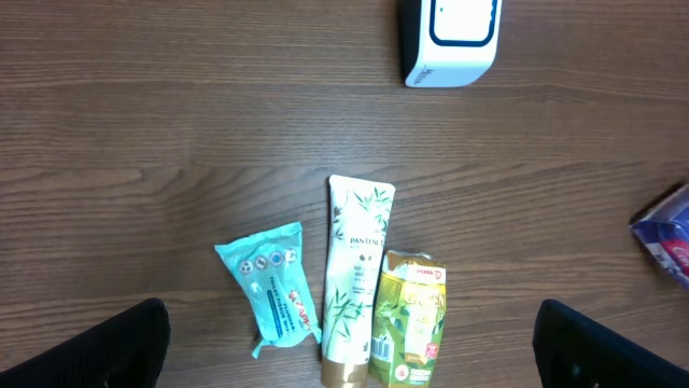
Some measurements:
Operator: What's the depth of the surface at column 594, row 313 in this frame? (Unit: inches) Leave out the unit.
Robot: 18.0
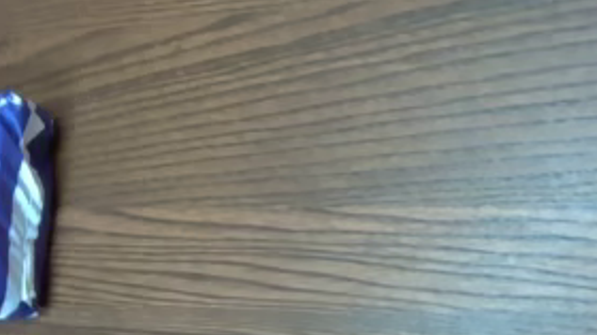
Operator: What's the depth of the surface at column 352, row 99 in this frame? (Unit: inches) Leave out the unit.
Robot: 15.5
